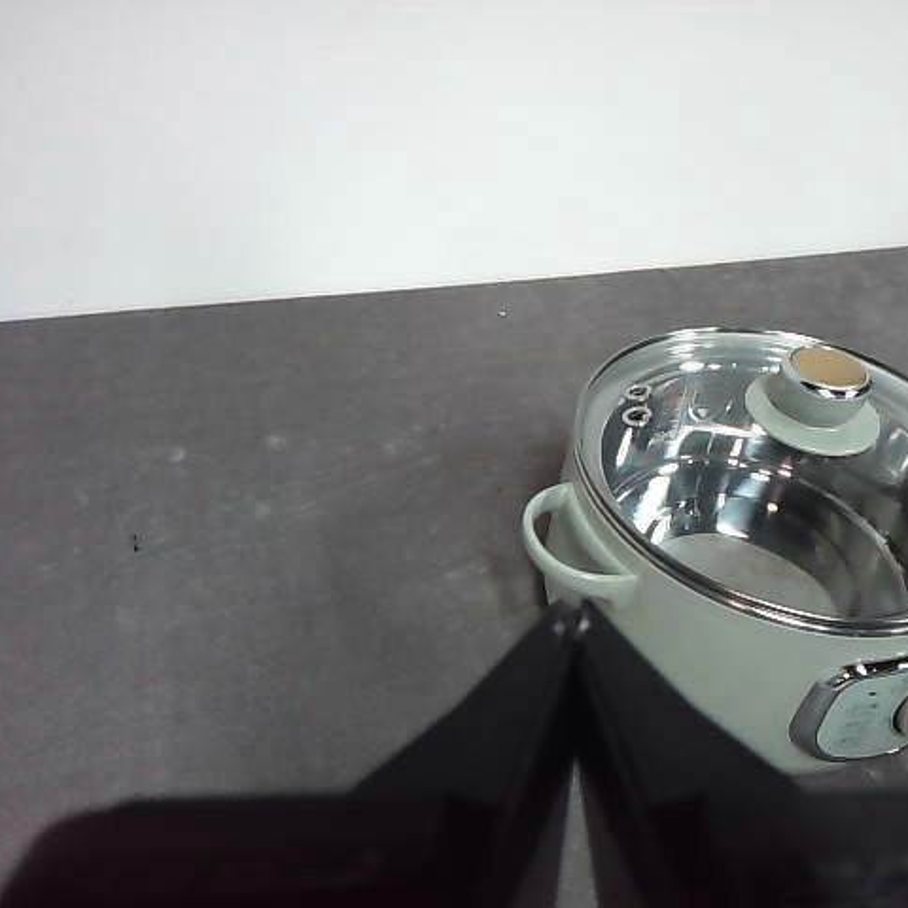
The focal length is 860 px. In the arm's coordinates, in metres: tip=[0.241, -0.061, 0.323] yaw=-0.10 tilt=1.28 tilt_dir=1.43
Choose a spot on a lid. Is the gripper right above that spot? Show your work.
Lid: pixel (850, 477)
Spot straight below the gripper: below the picture
Gap right in the picture ≈ 0.199 m
Gap up in the picture ≈ 0.331 m
Picture right, in the arm's axes = (cos(yaw), sin(yaw)) = (cos(-0.10), sin(-0.10)) = (0.995, -0.100)
Picture up, in the arm's axes = (-sin(yaw), cos(yaw)) = (0.100, 0.995)
Move = gap right × picture right + gap up × picture up = 0.199 × (0.995, -0.100) + 0.331 × (0.100, 0.995) = (0.231, 0.309) m
New position = tip + move = (0.241, -0.061) + (0.231, 0.309) = (0.472, 0.248) m
Length of the move = √(0.231² + 0.309²) = 0.386 m
Lined up (within 0.02 m)? 0.386 ≥ 0.02, so no
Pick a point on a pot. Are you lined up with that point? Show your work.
Pot: pixel (787, 519)
Spot straight below the gripper: below the picture
Gap right in the picture ≈ 0.170 m
Gap up in the picture ≈ 0.330 m
Picture right, in the arm's axes = (cos(yaw), sin(yaw)) = (cos(-0.10), sin(-0.10)) = (0.995, -0.100)
Picture up, in the arm's axes = (-sin(yaw), cos(yaw)) = (0.100, 0.995)
Move = gap right × picture right + gap up × picture up = 0.170 × (0.995, -0.100) + 0.330 × (0.100, 0.995) = (0.202, 0.311) m
New position = tip + move = (0.241, -0.061) + (0.202, 0.311) = (0.443, 0.250) m
Length of the move = √(0.202² + 0.311²) = 0.371 m
Lined up (within 0.02 m)? 0.371 ≥ 0.02, so no
